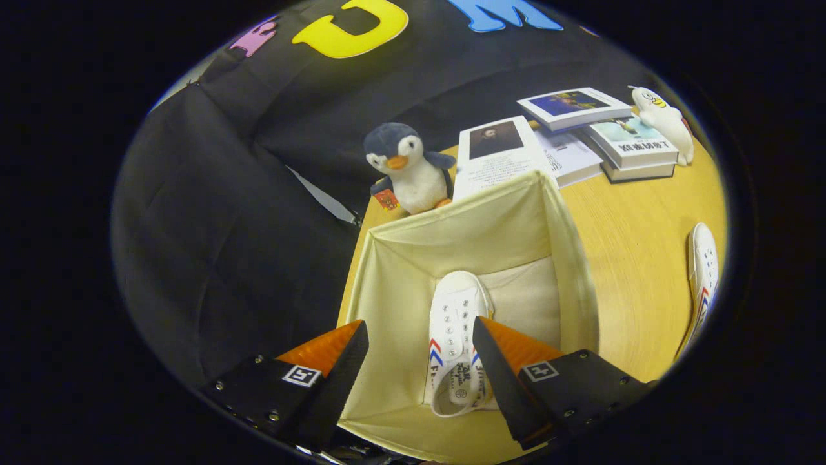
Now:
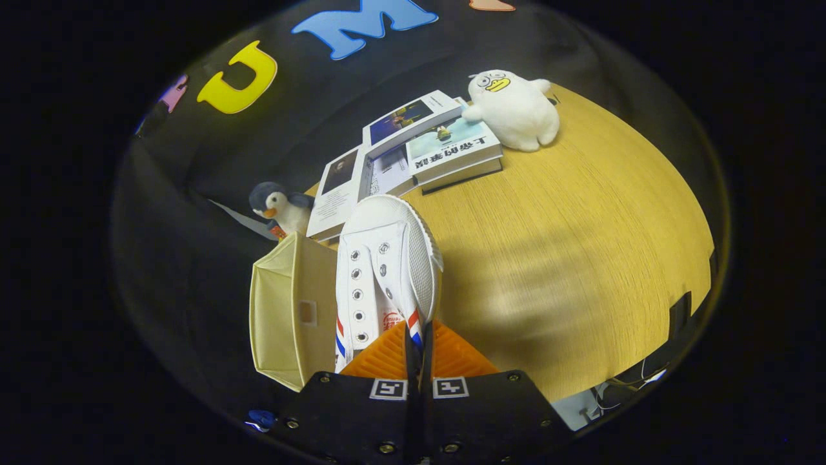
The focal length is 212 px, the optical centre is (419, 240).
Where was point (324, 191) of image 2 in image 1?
[473, 156]
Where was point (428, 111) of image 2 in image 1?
[602, 103]
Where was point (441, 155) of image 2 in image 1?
[641, 146]
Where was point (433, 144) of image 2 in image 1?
[624, 134]
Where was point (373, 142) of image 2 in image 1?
[552, 114]
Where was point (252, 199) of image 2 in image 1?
[373, 140]
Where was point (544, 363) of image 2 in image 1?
out of view
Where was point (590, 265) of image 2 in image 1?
out of view
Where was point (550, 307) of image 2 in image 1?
out of view
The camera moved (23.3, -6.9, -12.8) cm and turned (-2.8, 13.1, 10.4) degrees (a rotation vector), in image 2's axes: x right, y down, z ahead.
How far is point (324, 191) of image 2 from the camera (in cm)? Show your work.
In image 1: (473, 156)
Lens distortion: too large to triangulate
Estimated depth ≈ 49.2 cm
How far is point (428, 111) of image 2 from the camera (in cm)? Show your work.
In image 1: (602, 103)
Lens distortion: too large to triangulate
Estimated depth ≈ 37.5 cm
